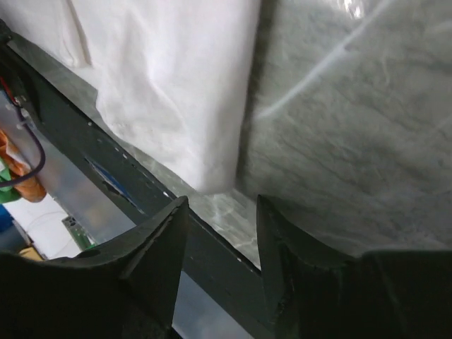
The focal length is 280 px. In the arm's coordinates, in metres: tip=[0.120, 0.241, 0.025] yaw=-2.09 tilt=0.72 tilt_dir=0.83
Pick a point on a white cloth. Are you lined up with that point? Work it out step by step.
White cloth: at (170, 61)
Where the gripper would land if lowered vertically: (239, 187)
Offset right in the picture ~ -0.024 m
Offset up in the picture ~ 0.070 m
Picture right, in the arm's axes = (cos(yaw), sin(yaw)) = (cos(-2.09), sin(-2.09)) = (-0.496, -0.868)
Picture up, in the arm's axes = (-sin(yaw), cos(yaw)) = (0.868, -0.496)
Move = offset right * picture right + offset up * picture up = -0.024 * (-0.496, -0.868) + 0.070 * (0.868, -0.496) = (0.073, -0.014) m
Target = tip + move = (0.120, 0.241) + (0.073, -0.014) = (0.193, 0.227) m
Length of the move = sqrt(0.073**2 + (-0.014)**2) = 0.074 m
Lined up (within 0.02 m)? 0.074 >= 0.02, so no
